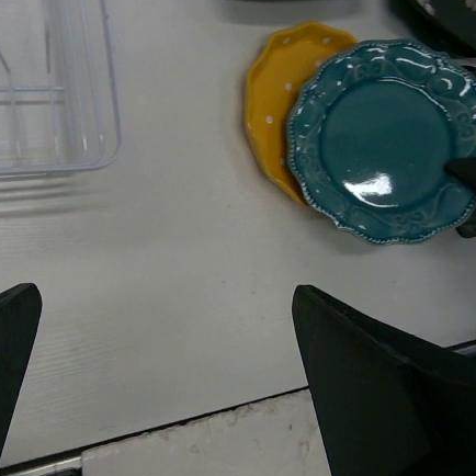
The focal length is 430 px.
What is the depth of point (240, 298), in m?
0.421
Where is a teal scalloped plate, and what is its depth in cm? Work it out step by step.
Pixel: (387, 110)
Edges: (350, 230), (433, 51)
Span in the image = √((433 − 350)² + (230 − 51)²) = 197 px
Actual span ≈ 20.1 cm
Distance from the camera = focal length × actual span ÷ span in the image = 430 × 20.1 ÷ 197 = 43.9 cm
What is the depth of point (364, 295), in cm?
48.1
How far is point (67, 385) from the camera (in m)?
0.357
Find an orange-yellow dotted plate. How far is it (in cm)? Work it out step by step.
Pixel: (294, 52)
Edges: (264, 174), (313, 22)
Span in the image = √((313 − 264)² + (174 − 22)²) = 160 px
Actual span ≈ 16.7 cm
Distance from the camera = focal length × actual span ÷ span in the image = 430 × 16.7 ÷ 160 = 44.9 cm
